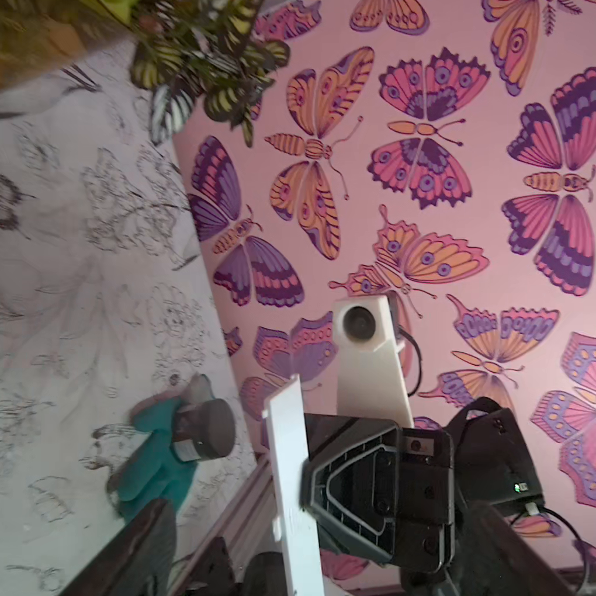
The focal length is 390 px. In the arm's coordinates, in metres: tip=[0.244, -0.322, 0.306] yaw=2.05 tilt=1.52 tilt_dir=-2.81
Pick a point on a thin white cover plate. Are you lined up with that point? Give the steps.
Thin white cover plate: pixel (294, 503)
Spot straight below the gripper: left of the picture
Gap right in the picture ≈ 0.054 m
Gap up in the picture ≈ 0.039 m
Picture right, in the arm's axes = (cos(yaw), sin(yaw)) = (cos(2.05), sin(2.05)) = (-0.461, 0.887)
Picture up, in the arm's axes = (-sin(yaw), cos(yaw)) = (-0.887, -0.461)
Move = gap right * picture right + gap up * picture up = 0.054 * (-0.461, 0.887) + 0.039 * (-0.887, -0.461) = (-0.059, 0.030) m
Target = tip + move = (0.244, -0.322) + (-0.059, 0.030) = (0.185, -0.292) m
Distance to move = sqrt((-0.059)^2 + 0.030^2) = 0.066 m
Lined up (within 0.02 m)? 0.066 >= 0.02, so no
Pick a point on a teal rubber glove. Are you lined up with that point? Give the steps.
Teal rubber glove: pixel (156, 460)
Spot straight below the gripper: left of the picture
Gap right in the picture ≈ 0.209 m
Gap up in the picture ≈ 0.209 m
Picture right, in the arm's axes = (cos(yaw), sin(yaw)) = (cos(2.05), sin(2.05)) = (-0.461, 0.887)
Picture up, in the arm's axes = (-sin(yaw), cos(yaw)) = (-0.887, -0.461)
Move = gap right * picture right + gap up * picture up = 0.209 * (-0.461, 0.887) + 0.209 * (-0.887, -0.461) = (-0.282, 0.089) m
Target = tip + move = (0.244, -0.322) + (-0.282, 0.089) = (-0.038, -0.233) m
Distance to move = sqrt((-0.282)^2 + 0.089^2) = 0.296 m
Lined up (within 0.02 m)? 0.296 >= 0.02, so no
